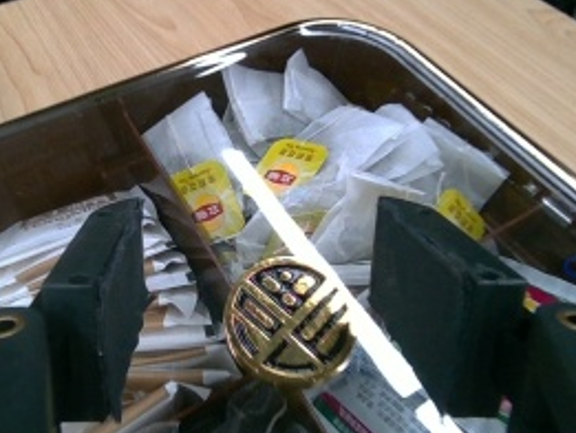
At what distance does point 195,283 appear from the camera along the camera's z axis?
16.5cm

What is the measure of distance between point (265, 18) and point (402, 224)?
0.277 m

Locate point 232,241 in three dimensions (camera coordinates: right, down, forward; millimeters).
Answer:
(-22, 10, 186)

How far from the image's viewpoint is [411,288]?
0.091 m

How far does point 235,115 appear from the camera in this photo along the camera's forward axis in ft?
0.686

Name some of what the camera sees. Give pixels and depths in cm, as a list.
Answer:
- round black-and-gold medallion (290,321): 11.9 cm

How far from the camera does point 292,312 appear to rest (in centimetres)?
12.1

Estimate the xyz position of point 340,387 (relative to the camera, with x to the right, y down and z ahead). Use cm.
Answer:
(1.7, 5.8, 16.8)

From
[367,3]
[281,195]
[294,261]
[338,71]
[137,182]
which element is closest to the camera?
[294,261]

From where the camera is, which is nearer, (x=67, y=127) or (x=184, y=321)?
(x=184, y=321)

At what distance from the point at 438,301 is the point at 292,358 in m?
0.044

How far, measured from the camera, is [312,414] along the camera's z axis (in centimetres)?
13.5

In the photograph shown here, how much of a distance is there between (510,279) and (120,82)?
167mm

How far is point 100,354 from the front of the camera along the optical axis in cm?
6.9

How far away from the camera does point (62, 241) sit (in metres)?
0.172

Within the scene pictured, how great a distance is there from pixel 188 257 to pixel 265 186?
1.70 inches

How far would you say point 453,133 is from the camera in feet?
0.702

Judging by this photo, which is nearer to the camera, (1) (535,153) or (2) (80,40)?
(1) (535,153)
